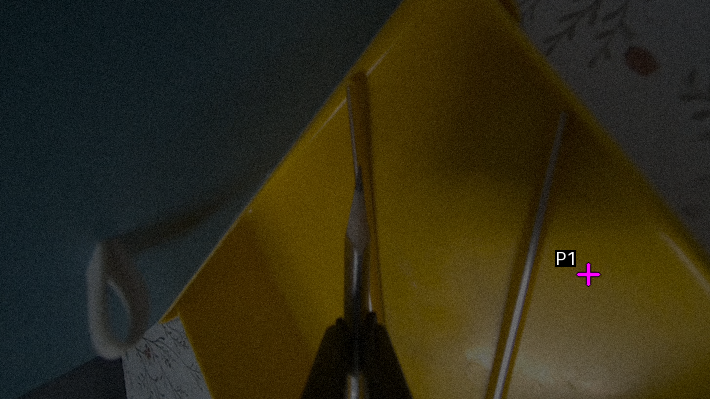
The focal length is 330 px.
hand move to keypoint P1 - right by 8 cm; up by 0 cm; forward by 2 cm
